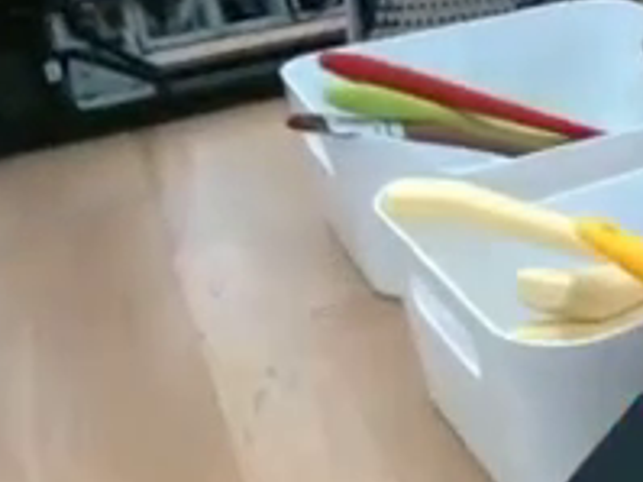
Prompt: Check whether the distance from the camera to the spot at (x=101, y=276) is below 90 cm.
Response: Yes

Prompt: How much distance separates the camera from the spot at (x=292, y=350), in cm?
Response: From the lens, the spot at (x=292, y=350) is about 43.6 cm away.

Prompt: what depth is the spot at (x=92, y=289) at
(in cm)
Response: The spot at (x=92, y=289) lies at roughly 52.0 cm from the camera.

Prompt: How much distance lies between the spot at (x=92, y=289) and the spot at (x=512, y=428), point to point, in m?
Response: The distance of the spot at (x=92, y=289) from the spot at (x=512, y=428) is about 0.264 m.

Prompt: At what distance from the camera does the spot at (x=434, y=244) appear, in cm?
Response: Relative to the camera, the spot at (x=434, y=244) sits at a depth of 39.2 cm.

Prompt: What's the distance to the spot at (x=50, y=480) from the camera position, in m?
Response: Seen from the camera, the spot at (x=50, y=480) lies at a depth of 0.396 m.

